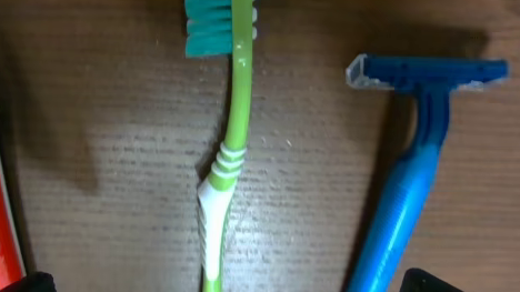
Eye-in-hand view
As the wrist camera sees it, which direction, right or left, brings the gripper toward contact with the blue razor at (x=403, y=217)?

right

Which way should the wrist shift in the image, right or left, to go from hovering above the green toothbrush at (x=226, y=172) to hovering above the blue razor at (x=403, y=217)?

right

